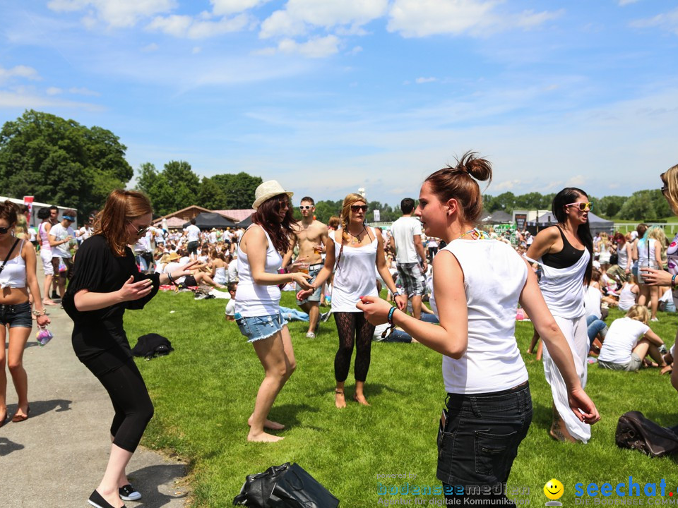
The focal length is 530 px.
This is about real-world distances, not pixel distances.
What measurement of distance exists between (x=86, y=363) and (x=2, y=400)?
2.75 meters

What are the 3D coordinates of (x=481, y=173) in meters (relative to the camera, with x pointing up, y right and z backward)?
(0.37, 0.65, -2.43)

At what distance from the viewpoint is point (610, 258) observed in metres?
18.6

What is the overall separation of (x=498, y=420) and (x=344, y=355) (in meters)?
3.41

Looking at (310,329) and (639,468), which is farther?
(310,329)

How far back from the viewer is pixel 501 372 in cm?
224

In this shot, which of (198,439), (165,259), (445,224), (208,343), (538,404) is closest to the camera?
(445,224)

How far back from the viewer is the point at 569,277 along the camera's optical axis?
4.54m

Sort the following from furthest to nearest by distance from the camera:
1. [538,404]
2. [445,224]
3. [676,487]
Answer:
[538,404] > [676,487] > [445,224]

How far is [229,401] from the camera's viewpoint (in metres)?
5.81

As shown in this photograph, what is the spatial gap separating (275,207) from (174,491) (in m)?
2.36

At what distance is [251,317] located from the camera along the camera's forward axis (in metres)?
4.37

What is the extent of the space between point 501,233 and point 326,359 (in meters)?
24.1

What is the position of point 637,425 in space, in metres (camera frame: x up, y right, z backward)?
(-1.45, 2.53, -4.52)

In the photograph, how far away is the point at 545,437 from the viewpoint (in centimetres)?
485

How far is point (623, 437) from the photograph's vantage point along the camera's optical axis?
4608mm

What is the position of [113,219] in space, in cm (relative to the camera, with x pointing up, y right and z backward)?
(23, -146, -336)

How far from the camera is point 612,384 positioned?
6.73 metres

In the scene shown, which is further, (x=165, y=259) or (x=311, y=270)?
(x=165, y=259)

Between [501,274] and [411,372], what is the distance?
16.3 feet

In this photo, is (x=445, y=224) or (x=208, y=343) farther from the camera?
(x=208, y=343)

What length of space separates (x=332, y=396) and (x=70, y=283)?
3.49 meters

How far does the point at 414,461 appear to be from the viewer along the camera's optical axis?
4.27 meters
